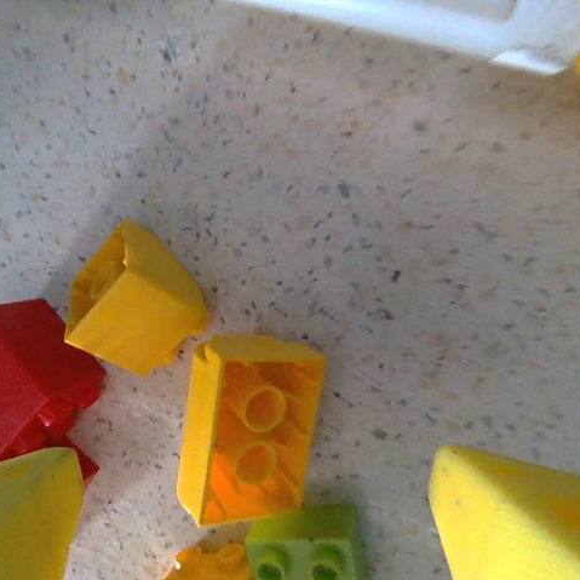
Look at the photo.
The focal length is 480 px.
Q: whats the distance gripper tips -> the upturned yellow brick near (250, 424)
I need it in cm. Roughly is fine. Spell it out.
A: three centimetres
